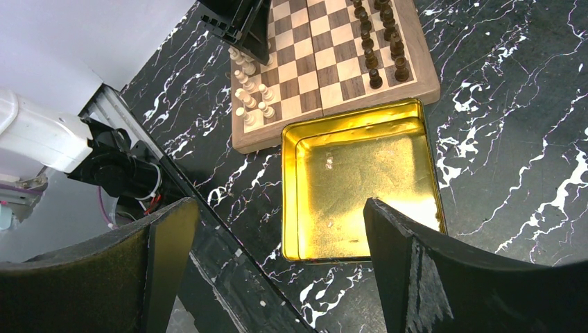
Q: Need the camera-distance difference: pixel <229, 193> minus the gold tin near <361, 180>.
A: About 7.9 cm further away.
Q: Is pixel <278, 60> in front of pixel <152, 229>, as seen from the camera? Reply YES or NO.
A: NO.
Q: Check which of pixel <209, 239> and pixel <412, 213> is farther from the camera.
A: Probably pixel <209, 239>.
